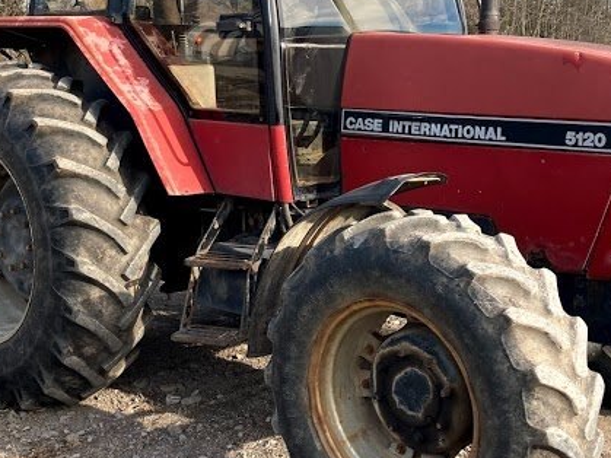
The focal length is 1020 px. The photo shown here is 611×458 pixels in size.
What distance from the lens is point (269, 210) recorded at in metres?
4.37

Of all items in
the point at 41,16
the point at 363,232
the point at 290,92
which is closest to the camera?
the point at 363,232

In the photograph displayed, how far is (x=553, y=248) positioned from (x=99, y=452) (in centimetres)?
200

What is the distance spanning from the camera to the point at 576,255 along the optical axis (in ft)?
12.1

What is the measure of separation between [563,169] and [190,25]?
173cm

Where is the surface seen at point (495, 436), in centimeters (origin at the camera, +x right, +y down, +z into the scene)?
(56, 61, 299)

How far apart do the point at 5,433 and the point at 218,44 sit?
188 centimetres

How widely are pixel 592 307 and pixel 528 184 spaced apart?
1.80 feet

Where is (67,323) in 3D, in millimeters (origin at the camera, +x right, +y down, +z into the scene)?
(-978, 386, 4212)

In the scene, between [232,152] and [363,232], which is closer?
[363,232]

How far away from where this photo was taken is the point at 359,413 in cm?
354

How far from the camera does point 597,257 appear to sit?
3706 mm

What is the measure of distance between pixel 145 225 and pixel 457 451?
171cm

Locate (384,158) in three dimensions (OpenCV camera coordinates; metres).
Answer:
(0.31, -0.28, 3.99)

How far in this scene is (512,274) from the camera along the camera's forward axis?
3053mm

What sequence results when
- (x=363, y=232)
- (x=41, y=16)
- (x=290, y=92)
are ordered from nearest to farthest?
(x=363, y=232), (x=290, y=92), (x=41, y=16)

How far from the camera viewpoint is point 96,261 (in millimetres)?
4206

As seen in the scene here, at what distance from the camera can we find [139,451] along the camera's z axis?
4195mm

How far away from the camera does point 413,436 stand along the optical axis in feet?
11.0

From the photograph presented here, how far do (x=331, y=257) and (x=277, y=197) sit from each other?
835mm

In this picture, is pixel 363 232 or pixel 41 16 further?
pixel 41 16

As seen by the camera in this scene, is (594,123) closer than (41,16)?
Yes

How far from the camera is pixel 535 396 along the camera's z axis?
9.61ft
